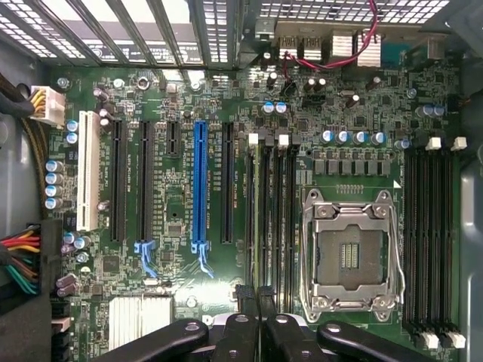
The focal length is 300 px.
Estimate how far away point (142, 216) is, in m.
0.223
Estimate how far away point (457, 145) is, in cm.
22.1
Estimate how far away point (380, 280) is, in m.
0.232
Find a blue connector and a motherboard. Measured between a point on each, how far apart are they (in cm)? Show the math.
Blue connector: pixel (200, 173), depth ≈ 22.3 cm
Motherboard: pixel (296, 182), depth ≈ 23.2 cm
Offset across the image ≈ 7.4 cm
Depth offset = 23.2 - 22.3 = 0.9 cm
Distance = √(offset across the image² + depth offset²) = √(7.4² + 0.9²) = 7.5 cm
